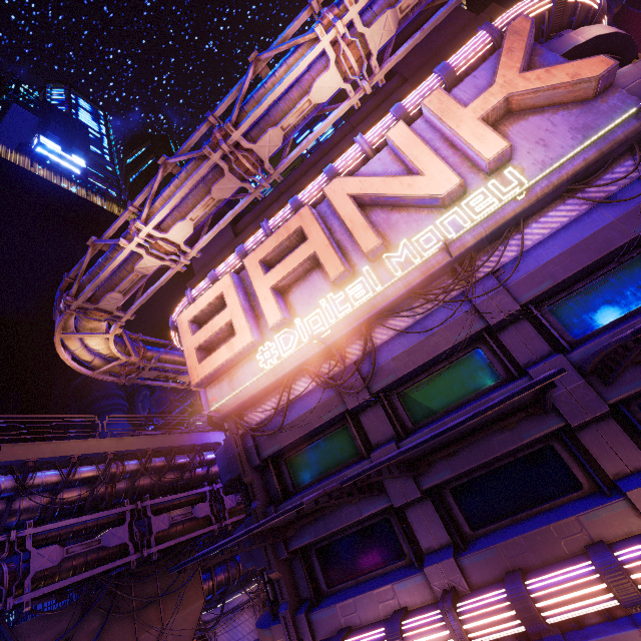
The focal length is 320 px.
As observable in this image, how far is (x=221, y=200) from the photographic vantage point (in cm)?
1333

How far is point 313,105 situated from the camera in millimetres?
11672

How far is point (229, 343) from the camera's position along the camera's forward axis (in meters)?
11.8

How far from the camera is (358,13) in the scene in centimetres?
956

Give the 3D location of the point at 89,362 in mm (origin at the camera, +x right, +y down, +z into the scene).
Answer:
(-13011, 2342, 18062)

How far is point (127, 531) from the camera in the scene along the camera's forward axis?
50.9 ft

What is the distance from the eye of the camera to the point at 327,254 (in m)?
10.5

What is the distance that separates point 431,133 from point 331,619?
1519cm

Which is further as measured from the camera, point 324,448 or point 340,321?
point 324,448

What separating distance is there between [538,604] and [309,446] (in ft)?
23.8

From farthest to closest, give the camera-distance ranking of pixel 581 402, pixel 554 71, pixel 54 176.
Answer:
pixel 54 176 > pixel 554 71 > pixel 581 402

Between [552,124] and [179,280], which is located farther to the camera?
[179,280]

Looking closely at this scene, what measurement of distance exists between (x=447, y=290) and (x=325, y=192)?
212 inches

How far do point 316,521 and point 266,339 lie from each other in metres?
6.23

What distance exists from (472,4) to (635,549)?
92.2 meters

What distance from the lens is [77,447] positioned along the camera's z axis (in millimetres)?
14148

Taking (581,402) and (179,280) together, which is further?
(179,280)

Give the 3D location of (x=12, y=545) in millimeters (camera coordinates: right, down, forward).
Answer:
(-12012, 8770, 12500)

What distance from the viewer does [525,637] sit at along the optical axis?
7.26m

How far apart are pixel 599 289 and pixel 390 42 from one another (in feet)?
35.9

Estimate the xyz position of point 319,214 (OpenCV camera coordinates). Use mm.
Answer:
(-19, -3943, 11961)

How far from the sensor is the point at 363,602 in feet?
29.7

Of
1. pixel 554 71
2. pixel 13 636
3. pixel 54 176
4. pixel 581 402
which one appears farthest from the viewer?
pixel 54 176
